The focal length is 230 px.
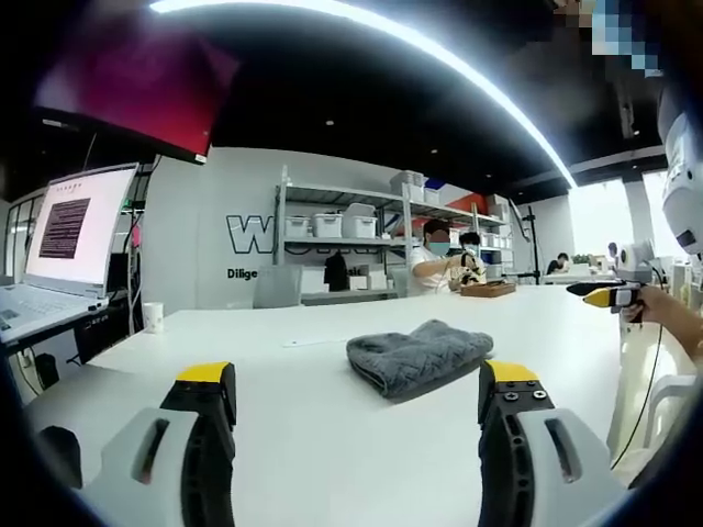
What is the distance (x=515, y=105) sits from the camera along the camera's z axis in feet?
5.592

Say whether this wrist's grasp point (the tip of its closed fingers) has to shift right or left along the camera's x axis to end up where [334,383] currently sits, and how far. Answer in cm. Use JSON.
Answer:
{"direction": "left", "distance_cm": 3.0}

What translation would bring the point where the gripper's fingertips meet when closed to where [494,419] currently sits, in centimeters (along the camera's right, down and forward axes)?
(5.4, 0.7, -6.6)

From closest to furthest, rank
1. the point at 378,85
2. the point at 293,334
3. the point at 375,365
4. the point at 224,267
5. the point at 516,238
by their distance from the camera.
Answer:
the point at 375,365, the point at 293,334, the point at 378,85, the point at 224,267, the point at 516,238

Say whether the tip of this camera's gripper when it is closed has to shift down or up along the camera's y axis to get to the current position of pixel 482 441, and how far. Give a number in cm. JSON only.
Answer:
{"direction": "down", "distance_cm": 2.0}

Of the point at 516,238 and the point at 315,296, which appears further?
the point at 516,238

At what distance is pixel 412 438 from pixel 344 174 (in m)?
3.709

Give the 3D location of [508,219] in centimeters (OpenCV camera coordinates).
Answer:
(364.3, -104.1, 459.8)

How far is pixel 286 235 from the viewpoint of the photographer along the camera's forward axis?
256.2 centimetres

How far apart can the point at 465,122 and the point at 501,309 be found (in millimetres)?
3120

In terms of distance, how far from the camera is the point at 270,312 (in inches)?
39.20

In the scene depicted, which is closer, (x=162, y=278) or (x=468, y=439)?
(x=468, y=439)

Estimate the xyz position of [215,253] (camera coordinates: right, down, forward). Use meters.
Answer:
(-1.843, -0.128, 2.682)

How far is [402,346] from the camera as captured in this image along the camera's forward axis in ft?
1.235

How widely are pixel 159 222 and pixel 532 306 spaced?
11.744 feet

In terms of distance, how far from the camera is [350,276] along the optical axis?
125.03 inches

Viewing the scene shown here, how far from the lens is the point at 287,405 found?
25.5cm

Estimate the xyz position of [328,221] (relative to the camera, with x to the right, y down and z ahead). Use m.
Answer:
(-0.295, -0.469, 2.590)

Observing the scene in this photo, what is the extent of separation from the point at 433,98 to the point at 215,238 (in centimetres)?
337.7

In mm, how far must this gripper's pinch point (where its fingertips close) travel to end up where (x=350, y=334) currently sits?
528

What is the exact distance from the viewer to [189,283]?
2355 mm

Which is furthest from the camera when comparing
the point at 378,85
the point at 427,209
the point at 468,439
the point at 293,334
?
the point at 427,209

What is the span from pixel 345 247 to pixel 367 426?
328.3 centimetres

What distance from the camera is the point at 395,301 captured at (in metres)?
1.324

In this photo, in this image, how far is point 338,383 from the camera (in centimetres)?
32.7

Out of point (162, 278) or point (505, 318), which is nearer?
point (505, 318)

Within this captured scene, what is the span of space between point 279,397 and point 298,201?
3.034 m
